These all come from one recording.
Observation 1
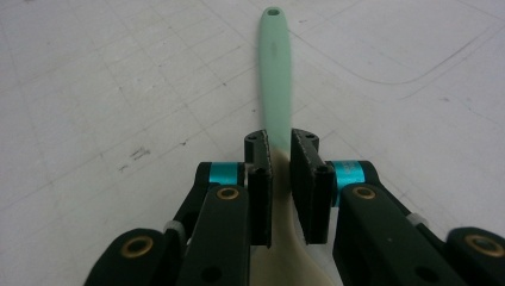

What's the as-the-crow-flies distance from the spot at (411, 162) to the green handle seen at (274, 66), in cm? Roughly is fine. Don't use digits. eight centimetres
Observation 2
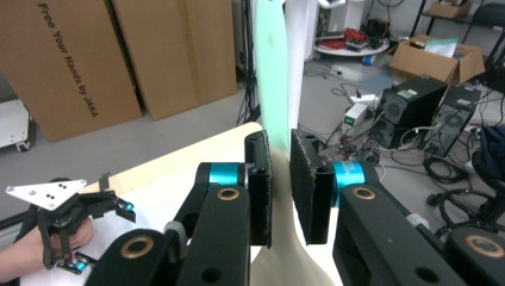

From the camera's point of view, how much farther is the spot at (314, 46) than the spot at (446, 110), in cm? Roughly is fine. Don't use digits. one hundred twenty-nine centimetres
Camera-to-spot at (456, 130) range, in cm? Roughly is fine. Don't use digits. one hundred forty-four centimetres
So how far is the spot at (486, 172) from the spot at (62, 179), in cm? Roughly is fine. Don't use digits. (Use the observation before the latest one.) eighteen centimetres
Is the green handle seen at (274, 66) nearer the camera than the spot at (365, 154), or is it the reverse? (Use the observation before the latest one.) the spot at (365, 154)
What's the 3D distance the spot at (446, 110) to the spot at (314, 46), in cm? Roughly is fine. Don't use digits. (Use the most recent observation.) one hundred fifty-nine centimetres
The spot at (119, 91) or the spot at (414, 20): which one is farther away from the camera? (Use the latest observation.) the spot at (414, 20)
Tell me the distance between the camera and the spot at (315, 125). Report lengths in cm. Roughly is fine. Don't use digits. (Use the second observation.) one hundred ninety-two centimetres
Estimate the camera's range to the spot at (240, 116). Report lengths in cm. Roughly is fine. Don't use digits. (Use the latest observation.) one hundred eighty-four centimetres
